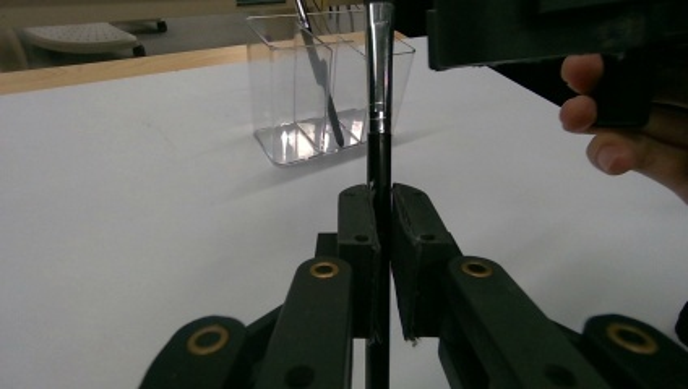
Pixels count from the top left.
Query: Please tell me the depth of the spot at pixel (565, 183) as seen from the camera. Reply in plain English.
Result: Depth: 32.7 centimetres.
Query: Is the spot at pixel (176, 328) nearer the camera than the spot at pixel (193, 112) is? (Y/N)
Result: Y
Query: Compute the depth of the spot at pixel (361, 122) in camera coordinates. Reply in plain English.
Result: Maybe 31.2 centimetres.
Query: which of the spot at pixel (576, 226) and the spot at pixel (537, 102) does the camera see from farther away
Reply in plain English.
Result: The spot at pixel (537, 102), by depth.
Query: From where this photo was taken, how far away is the spot at pixel (67, 235)? Reply in plain English.
Result: Maybe 22.5 centimetres.
